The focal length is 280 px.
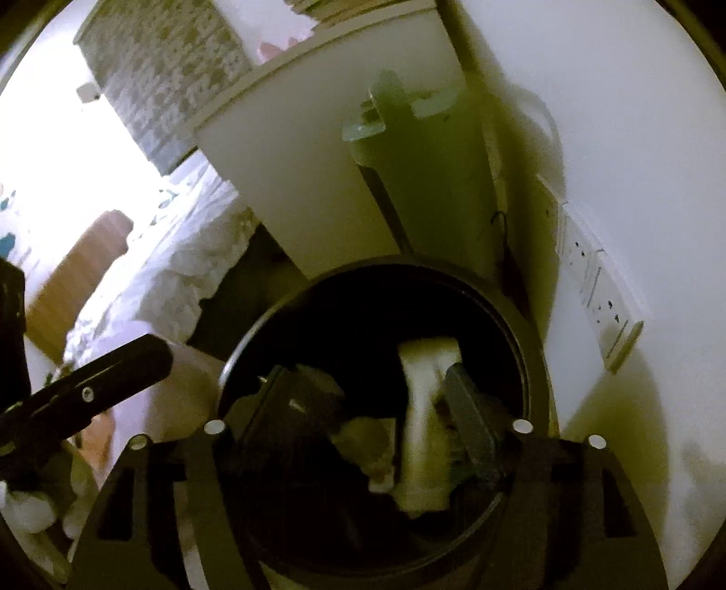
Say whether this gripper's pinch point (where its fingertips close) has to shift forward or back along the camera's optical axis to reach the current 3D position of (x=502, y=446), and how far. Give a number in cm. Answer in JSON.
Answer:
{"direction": "back", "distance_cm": 6.1}

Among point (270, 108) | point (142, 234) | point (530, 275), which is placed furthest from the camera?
point (142, 234)

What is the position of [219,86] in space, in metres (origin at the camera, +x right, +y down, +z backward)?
(-0.937, -1.398, -1.225)

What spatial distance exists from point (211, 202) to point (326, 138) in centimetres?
71.0

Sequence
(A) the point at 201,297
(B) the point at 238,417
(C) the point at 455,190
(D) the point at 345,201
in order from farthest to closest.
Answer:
(A) the point at 201,297
(D) the point at 345,201
(C) the point at 455,190
(B) the point at 238,417

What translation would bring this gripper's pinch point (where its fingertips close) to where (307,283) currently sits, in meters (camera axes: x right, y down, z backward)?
(-0.060, -0.056, -0.156)

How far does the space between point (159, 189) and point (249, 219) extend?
1.78m

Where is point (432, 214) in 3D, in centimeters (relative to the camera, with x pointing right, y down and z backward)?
(10.2, -13.2, -39.9)

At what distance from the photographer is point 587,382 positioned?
278 mm

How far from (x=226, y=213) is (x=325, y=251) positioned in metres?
0.45

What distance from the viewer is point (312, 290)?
283 millimetres

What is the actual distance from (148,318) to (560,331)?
900mm

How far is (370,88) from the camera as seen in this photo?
268 millimetres

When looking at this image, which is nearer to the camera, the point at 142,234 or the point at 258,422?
the point at 258,422

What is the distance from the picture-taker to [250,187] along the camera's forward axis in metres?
0.59

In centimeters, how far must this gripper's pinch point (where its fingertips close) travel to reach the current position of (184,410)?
20.2

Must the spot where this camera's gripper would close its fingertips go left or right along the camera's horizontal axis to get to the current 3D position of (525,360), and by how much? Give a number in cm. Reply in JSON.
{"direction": "right", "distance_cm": 9.8}

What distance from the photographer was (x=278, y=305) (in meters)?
0.28

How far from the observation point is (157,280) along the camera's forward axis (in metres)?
0.65

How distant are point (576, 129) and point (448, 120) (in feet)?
0.53

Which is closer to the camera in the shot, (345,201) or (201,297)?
(345,201)

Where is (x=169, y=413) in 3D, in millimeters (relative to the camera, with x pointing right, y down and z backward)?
(-177, 100, -194)

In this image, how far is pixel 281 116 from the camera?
1.481 feet

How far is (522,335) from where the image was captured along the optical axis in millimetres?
161

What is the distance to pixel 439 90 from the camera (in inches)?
15.64

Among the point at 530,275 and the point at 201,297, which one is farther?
the point at 201,297

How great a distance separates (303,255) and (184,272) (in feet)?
1.21
